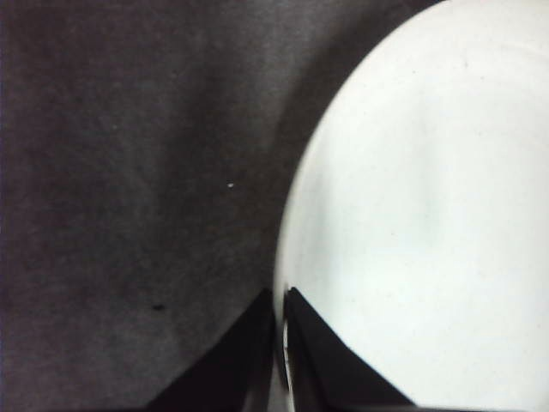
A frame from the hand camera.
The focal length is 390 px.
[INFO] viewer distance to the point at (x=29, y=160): 11.9 centimetres
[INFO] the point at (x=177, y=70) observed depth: 13.0 centimetres
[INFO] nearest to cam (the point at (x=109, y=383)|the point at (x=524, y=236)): the point at (x=109, y=383)
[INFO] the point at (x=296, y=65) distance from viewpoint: 14.1 centimetres
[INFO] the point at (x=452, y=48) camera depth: 14.4 centimetres
